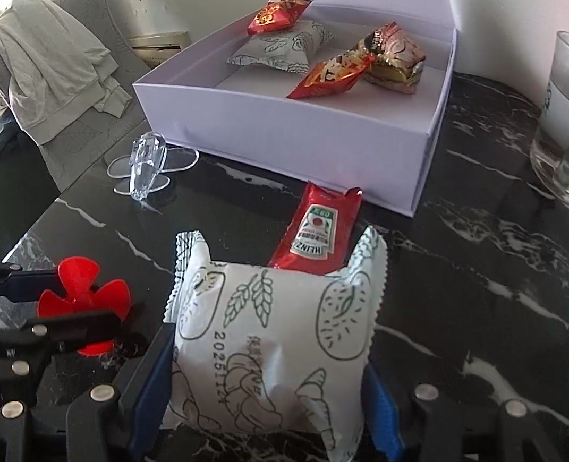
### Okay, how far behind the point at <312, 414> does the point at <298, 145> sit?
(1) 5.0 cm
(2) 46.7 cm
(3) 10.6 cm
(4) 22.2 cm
(3) 10.6 cm

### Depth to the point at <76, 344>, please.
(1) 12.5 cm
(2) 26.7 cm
(1) 12.5 cm

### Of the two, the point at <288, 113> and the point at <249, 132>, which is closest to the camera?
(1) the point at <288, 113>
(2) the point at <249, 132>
(1) the point at <288, 113>

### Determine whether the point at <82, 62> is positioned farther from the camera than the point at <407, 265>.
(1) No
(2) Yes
(2) Yes

